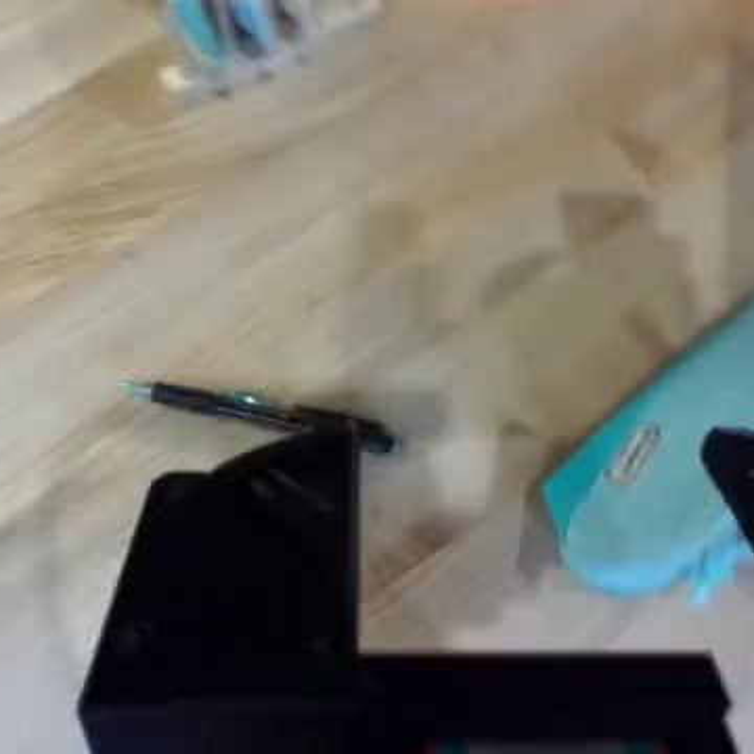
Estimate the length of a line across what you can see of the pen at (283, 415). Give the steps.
Physical span ≈ 13.8 cm
Endpoints: (137, 383), (397, 441)
Apparent span = sqrt((397 - 137)^2 + (441 - 383)^2) = 266 px
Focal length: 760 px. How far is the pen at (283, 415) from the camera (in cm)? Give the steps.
Distance from the camera = focal length * physical span / apparent span = 760 * 13.8 / 266 = 39.4 cm
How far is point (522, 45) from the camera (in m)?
0.45
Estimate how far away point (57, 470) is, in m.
0.39
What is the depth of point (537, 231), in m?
0.43
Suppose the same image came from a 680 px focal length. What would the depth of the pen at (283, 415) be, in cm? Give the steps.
Distance from the camera = focal length * physical span / apparent span = 680 * 13.8 / 266 = 35.3 cm
